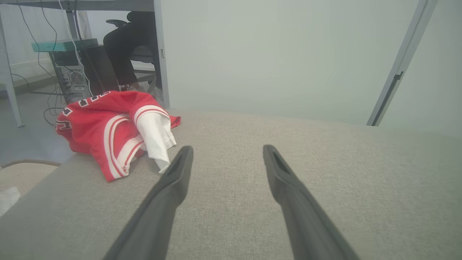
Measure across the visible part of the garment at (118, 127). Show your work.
Physical size ≈ 14.9 cm
Endpoints: (113, 90), (126, 176)
Size in the image = √((126 - 113)² + (176 - 90)²) = 87 px
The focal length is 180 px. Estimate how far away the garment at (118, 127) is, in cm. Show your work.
Distance = focal length × physical size / size in the image = 180 × 14.9 / 87 = 30.8 cm
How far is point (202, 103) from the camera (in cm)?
87.9
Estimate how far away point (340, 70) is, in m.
0.746
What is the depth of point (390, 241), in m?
0.214
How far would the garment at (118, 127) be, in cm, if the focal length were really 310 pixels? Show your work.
Distance = focal length × physical size / size in the image = 310 × 14.9 / 87 = 53.1 cm
